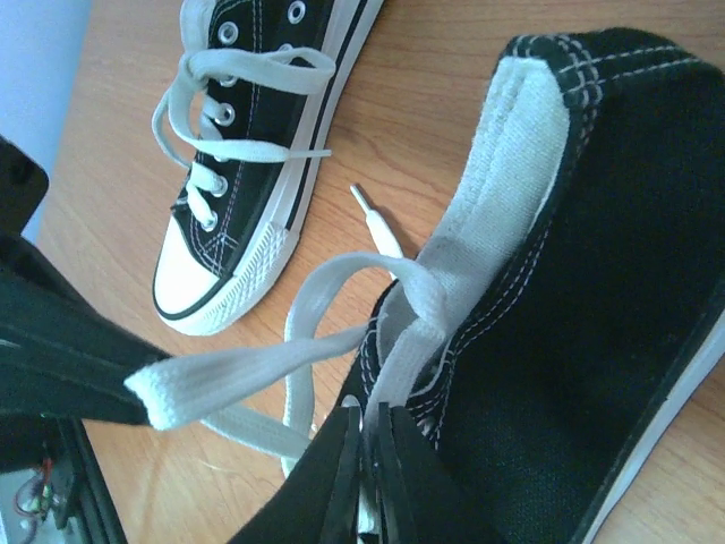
(1) Suppose the picture is drawn on a screen starting at its top row. Which shows up first, the white sole located at (x=222, y=311) or the metal eyelet located at (x=228, y=33)?
A) the metal eyelet
B) the white sole
Solution: A
(2) Would someone who claims the metal eyelet located at (x=228, y=33) lies left of the image centre be mistaken?
A) yes
B) no
Solution: B
(3) With col = int(2 * x / width), which index would the white sole located at (x=222, y=311) get, column 1 or column 0?
A) column 1
B) column 0
Solution: B
(4) With pixel rows counted downward from the top edge, which has the larger row number, the shoe located at (x=270, y=62) or the white sole located at (x=222, y=311)?
A) the white sole
B) the shoe
Solution: A
